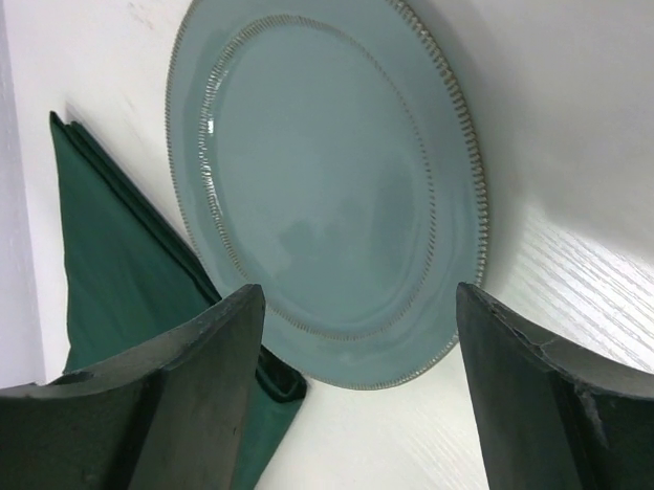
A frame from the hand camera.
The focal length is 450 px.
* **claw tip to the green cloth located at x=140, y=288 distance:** 35.1 cm
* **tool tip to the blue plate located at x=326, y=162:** 9.7 cm
